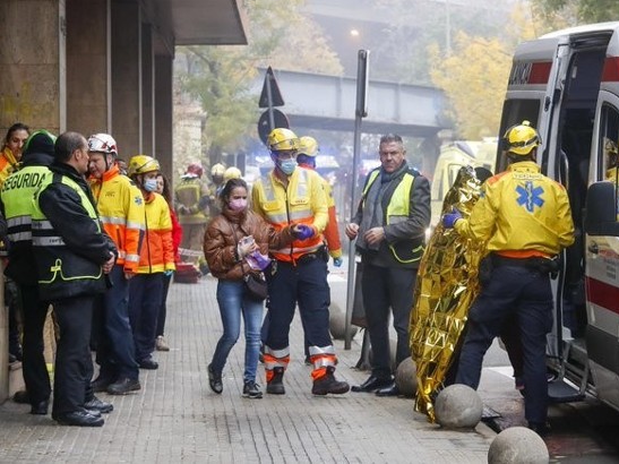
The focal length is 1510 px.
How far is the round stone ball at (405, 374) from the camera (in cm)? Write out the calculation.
Edge pixels: (406, 358), (408, 397)
Real size ≈ 30.2 cm
Size in pixels = √((408 - 406)² + (397 - 358)²) = 39 px
Distance = focal length · real size / size in pixels = 1510 · 30.2 / 39 = 1169.3 cm
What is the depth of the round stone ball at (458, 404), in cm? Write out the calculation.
Edge pixels: (433, 407), (483, 407)
Real size ≈ 32.9 cm
Size in pixels = 483 - 433 = 50 px
Distance = focal length · real size / size in pixels = 1510 · 32.9 / 50 = 993.6 cm
